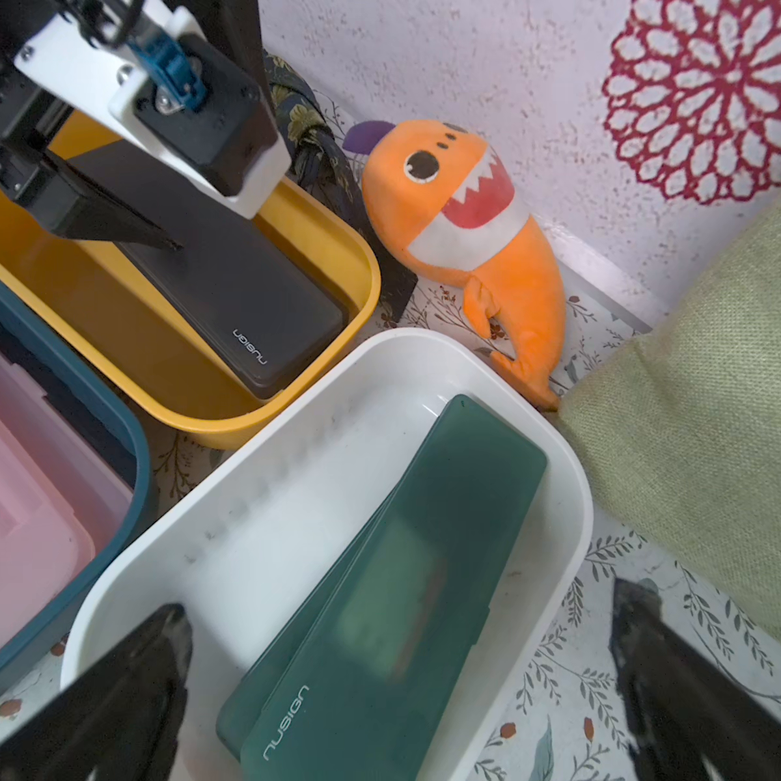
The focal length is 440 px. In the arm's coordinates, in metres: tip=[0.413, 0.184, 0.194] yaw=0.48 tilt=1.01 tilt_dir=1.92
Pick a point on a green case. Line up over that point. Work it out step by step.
Green case: at (348, 720)
Where the gripper would land: (344, 644)
Offset right in the picture ~ 0.004 m
Offset up in the picture ~ -0.028 m
Picture right, in the arm's axes = (cos(yaw), sin(yaw)) = (cos(0.48), sin(0.48)) = (0.887, 0.462)
Picture up, in the arm's axes = (-sin(yaw), cos(yaw)) = (-0.462, 0.887)
Move = offset right * picture right + offset up * picture up = 0.004 * (0.887, 0.462) + (-0.028) * (-0.462, 0.887) = (0.016, -0.023) m
Target = tip + move = (0.413, 0.184) + (0.016, -0.023) = (0.429, 0.161) m
Length of the move = sqrt(0.016**2 + (-0.023)**2) = 0.028 m
Lined up already (within 0.02 m)? 0.028 >= 0.02, so no
